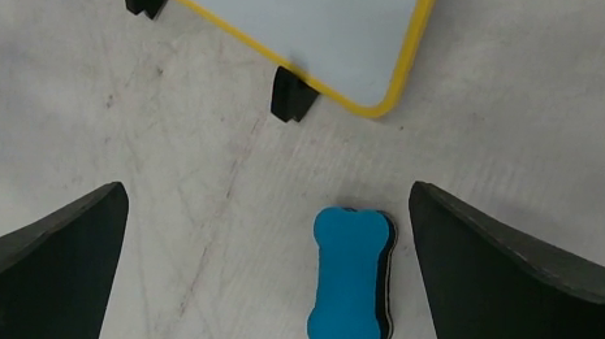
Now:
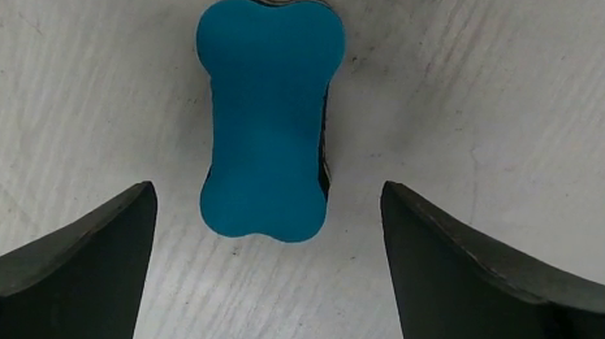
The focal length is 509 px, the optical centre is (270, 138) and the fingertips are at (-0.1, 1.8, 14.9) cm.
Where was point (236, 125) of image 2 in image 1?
[330, 276]
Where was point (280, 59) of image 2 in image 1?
[355, 238]
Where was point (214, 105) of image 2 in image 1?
[319, 264]
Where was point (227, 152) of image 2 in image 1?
[324, 294]
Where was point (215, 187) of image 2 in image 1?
[316, 318]
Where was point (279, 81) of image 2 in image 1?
[354, 250]
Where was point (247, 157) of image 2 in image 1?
[335, 297]
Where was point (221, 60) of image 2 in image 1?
[325, 237]
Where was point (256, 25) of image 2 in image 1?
[345, 220]
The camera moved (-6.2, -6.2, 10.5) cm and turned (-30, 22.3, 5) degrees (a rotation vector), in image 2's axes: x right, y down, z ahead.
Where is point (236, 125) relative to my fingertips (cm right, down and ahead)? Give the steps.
In image 1: (330, 276)
Lens distortion: small
With the camera's turn undone = (330, 276) rotated by (30, -22.3, -5) degrees = (123, 3)
Parallax in y = 3 - 125 = -122 px
Pixels from centre = 3 - 138 = -135 px
Depth = (focal length * move down - pixels from centre * move ahead) / parallax = (509 * (-6.2) - (-135) * 10.5) / (-122) = (-3155.8 - (-1417.5)) / (-122) = -1738.3 / (-122) = 14.2 cm
Right of the camera = (x - centre x) * depth / focal length = (236 - 270) * 14.2 / 509 = -0.9 cm
Down from the camera = (y - centre y) * depth / focal length = (125 - 138) * 14.2 / 509 = -0.4 cm
Offset = (right, down, depth) - fingertips = (-0.9, -0.4, 14.2) - (-0.1, 1.8, 14.9) = (-0.8, -2.2, -0.7) cm
Is that point where the fingertips would close? no
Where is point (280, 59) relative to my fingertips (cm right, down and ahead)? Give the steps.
In image 1: (355, 238)
Lens distortion: small
With the camera's turn undone = (355, 238) rotated by (30, -22.3, -5) degrees = (145, -39)
Parallax in x = 145 - 280 = -135 px
Pixels from centre = 145 - 270 = -125 px
Depth = (focal length * move right - pixels from centre * move ahead) / parallax = (509 * (-6.2) - (-125) * 10.5) / (-135) = (-3155.8 - (-1312.5)) / (-135) = -1843.3 / (-135) = 13.7 cm
Right of the camera = (x - centre x) * depth / focal length = (280 - 270) * 13.7 / 509 = 0.3 cm
Down from the camera = (y - centre y) * depth / focal length = (59 - 138) * 13.7 / 509 = -2.1 cm
Offset = (right, down, depth) - fingertips = (0.3, -2.1, 13.7) - (-0.1, 1.8, 14.9) = (0.4, -3.9, -1.2) cm
Is that point where the fingertips would close? no
